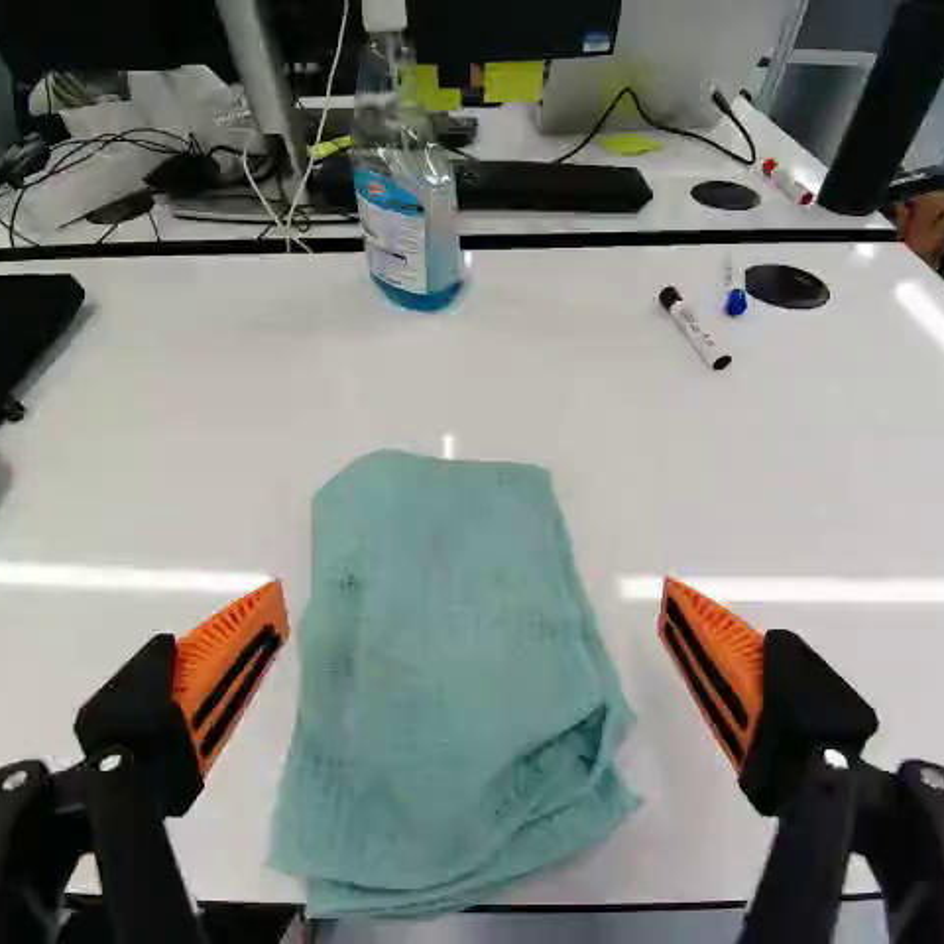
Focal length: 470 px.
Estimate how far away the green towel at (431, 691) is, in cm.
24.0
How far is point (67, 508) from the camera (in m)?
0.34
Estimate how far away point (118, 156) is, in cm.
61.6
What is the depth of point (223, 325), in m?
0.47
